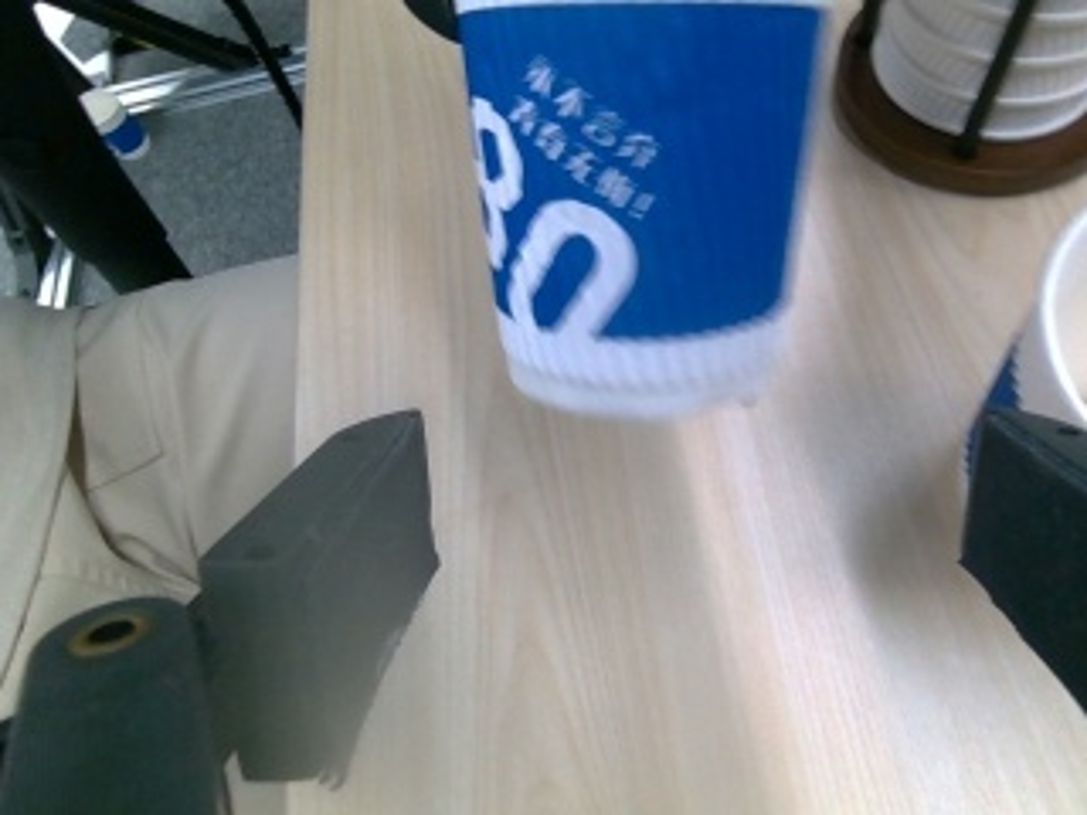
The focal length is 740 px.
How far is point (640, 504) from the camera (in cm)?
22.6
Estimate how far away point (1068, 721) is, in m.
0.192
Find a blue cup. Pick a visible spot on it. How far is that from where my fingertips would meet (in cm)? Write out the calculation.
Where the fingertips would meet: pixel (692, 449), depth ≈ 11.2 cm
Blue cup: pixel (647, 188), depth ≈ 11.7 cm
Forward = object depth - fingertip depth = 11.7 - 11.2 = 0.5 cm
Right of the fingertips ≈ -0.7 cm
Down from the fingertips ≈ -4.1 cm
Straight-line distance = √(forward² + right² + down²) = √(0.5² + (-0.7)² + (-4.1)²) = 4.2 cm
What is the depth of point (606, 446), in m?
0.235
